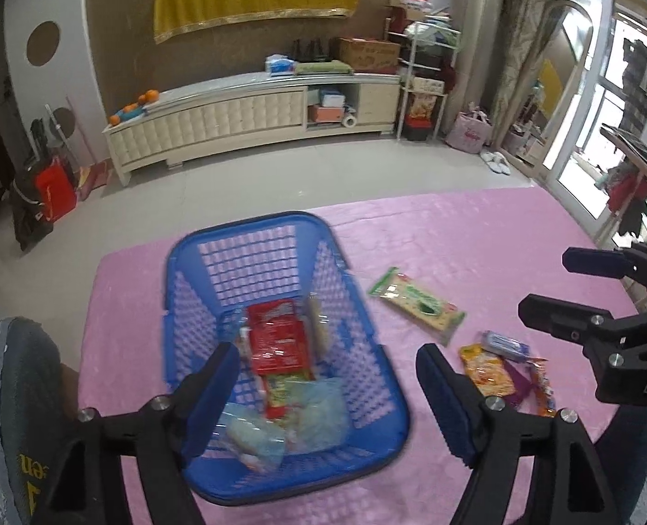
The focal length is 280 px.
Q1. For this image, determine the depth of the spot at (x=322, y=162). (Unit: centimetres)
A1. Roughly 143.7 centimetres.

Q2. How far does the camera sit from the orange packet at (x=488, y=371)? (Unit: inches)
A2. Roughly 12.0 inches.

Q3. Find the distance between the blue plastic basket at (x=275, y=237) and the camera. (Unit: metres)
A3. Roughly 0.319 metres.

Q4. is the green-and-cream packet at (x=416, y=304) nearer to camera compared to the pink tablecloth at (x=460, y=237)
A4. Yes.

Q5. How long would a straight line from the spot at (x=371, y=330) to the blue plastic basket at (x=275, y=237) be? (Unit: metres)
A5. Roughly 0.158 metres.

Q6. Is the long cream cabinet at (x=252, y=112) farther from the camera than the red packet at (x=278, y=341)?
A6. Yes.

